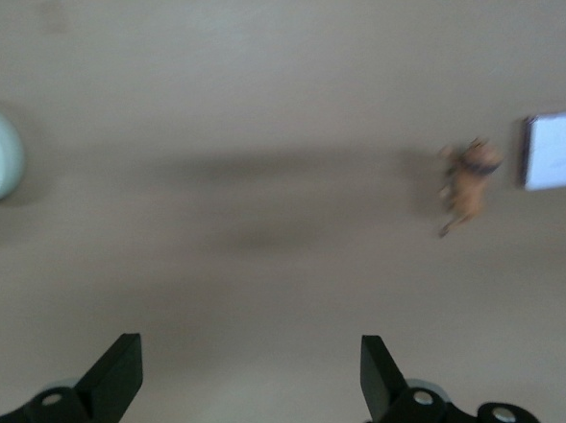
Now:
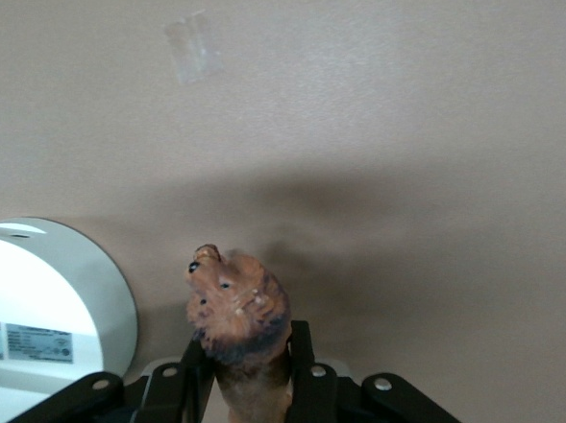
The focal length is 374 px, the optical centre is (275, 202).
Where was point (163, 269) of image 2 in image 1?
[35, 131]
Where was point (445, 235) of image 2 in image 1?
[175, 126]
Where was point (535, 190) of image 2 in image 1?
[214, 109]
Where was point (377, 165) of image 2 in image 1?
[142, 90]
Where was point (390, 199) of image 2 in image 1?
[149, 106]
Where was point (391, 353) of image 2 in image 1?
[151, 183]
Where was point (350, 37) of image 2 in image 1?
[129, 27]
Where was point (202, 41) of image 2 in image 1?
[55, 17]
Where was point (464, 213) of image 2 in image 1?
[183, 117]
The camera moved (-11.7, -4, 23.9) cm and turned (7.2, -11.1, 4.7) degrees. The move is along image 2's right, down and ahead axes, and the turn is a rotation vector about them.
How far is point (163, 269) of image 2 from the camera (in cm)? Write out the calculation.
In image 1: (35, 131)
Lens distortion: small
Corrected for the turn = (35, 131) rotated by (-7.2, 11.1, -4.7) degrees = (127, 198)
Parallax in y = 198 - 269 = -71 px
Pixels from centre = 198 - 202 = -4 px
Depth = (focal length * move down - pixels from centre * move ahead) / parallax = (374 * (-4) - (-4) * 23.9) / (-71) = (-1496 - (-95.6)) / (-71) = -1400.4 / (-71) = 19.7 cm
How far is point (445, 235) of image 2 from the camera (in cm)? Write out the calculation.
In image 1: (175, 126)
Lens distortion: small
Corrected for the turn = (175, 126) rotated by (-7.2, 11.1, -4.7) degrees = (247, 181)
Parallax in x = 247 - 445 = -198 px
Pixels from centre = 247 - 275 = -28 px
Depth = (focal length * move right - pixels from centre * move ahead) / parallax = (374 * (-11.7) - (-28) * 23.9) / (-198) = (-4375.8 - (-669.2)) / (-198) = -3706.6 / (-198) = 18.7 cm
